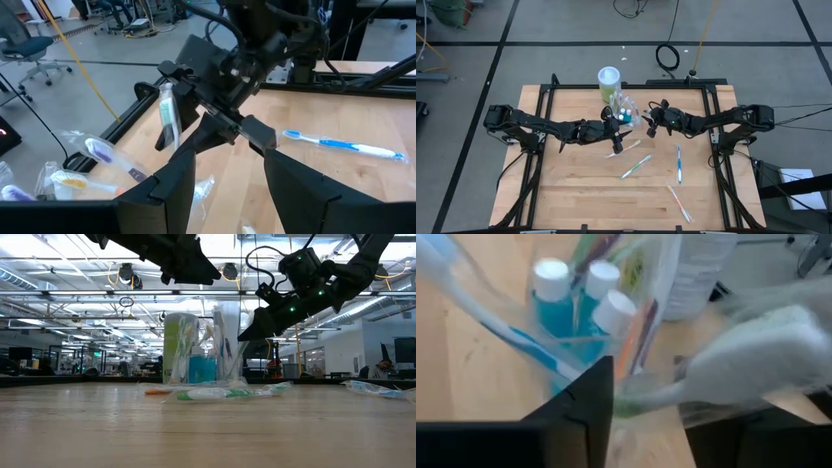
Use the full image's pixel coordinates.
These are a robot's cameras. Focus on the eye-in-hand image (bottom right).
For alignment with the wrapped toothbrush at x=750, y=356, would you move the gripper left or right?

That's right.

